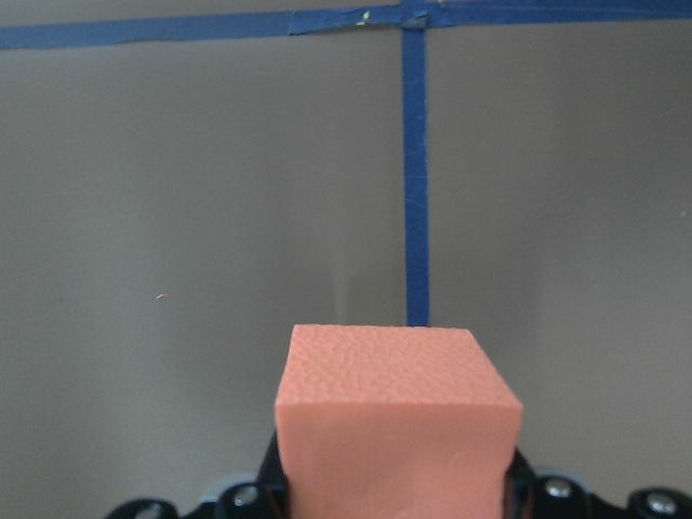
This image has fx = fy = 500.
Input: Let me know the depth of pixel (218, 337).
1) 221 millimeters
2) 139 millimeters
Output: 1) 221 millimeters
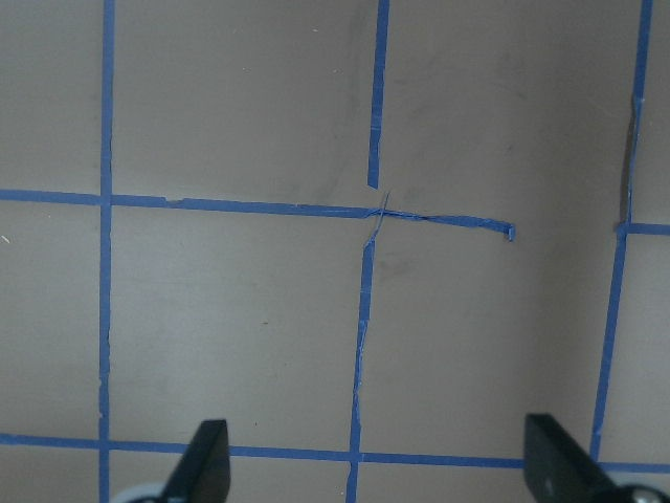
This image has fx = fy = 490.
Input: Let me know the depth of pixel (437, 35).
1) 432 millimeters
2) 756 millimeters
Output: 1) 432 millimeters
